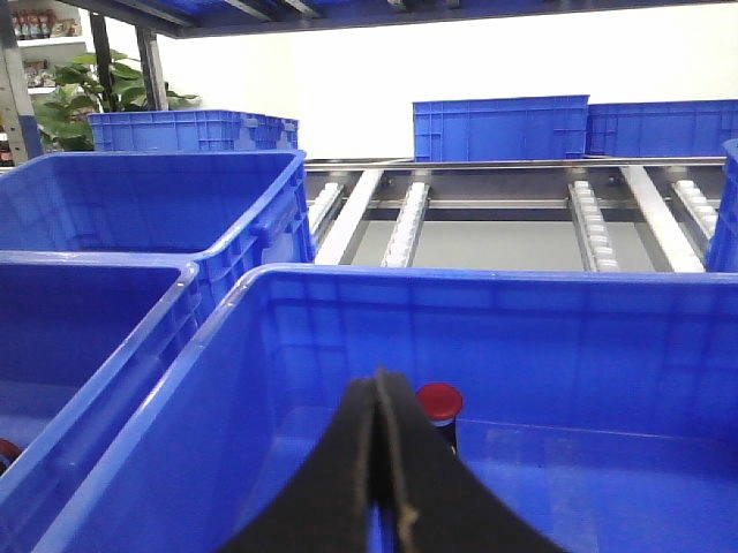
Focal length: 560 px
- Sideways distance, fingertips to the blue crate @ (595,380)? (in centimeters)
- Roughly 18.8 cm to the right.
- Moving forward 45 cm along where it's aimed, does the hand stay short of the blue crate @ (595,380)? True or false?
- false
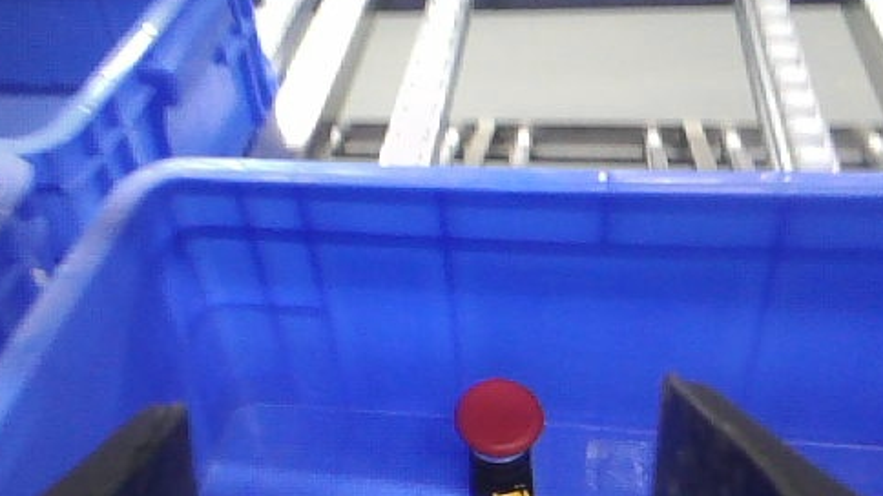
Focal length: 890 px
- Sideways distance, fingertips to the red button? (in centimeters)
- Roughly 3.7 cm to the right.
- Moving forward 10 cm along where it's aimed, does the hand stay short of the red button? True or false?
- true
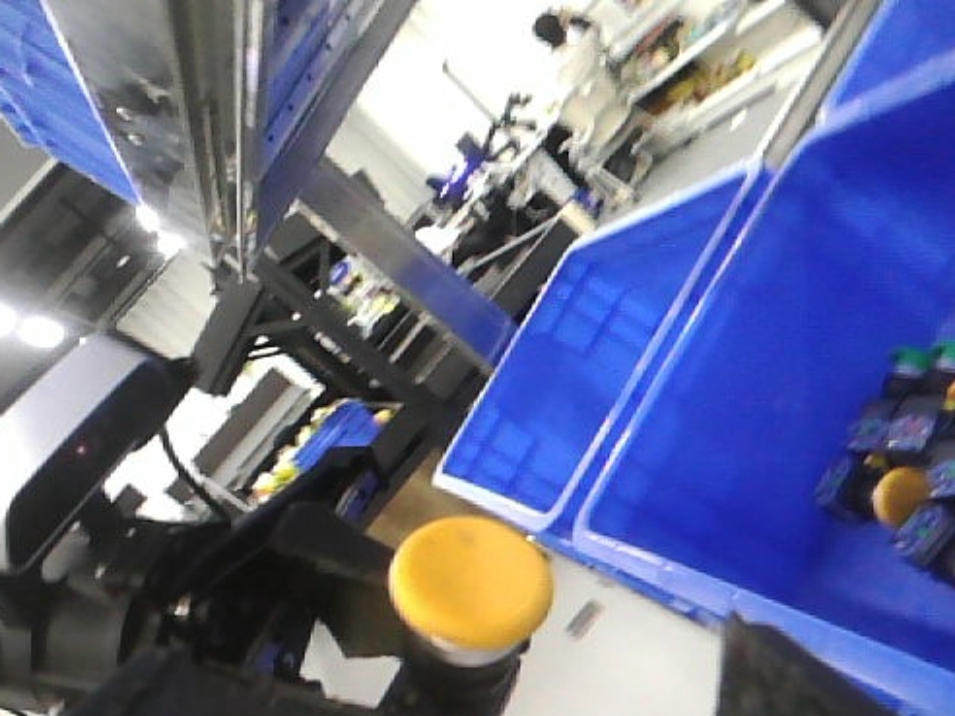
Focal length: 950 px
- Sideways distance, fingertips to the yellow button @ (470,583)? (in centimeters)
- Roughly 0.6 cm to the right.
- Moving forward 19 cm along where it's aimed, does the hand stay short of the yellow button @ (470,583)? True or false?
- false
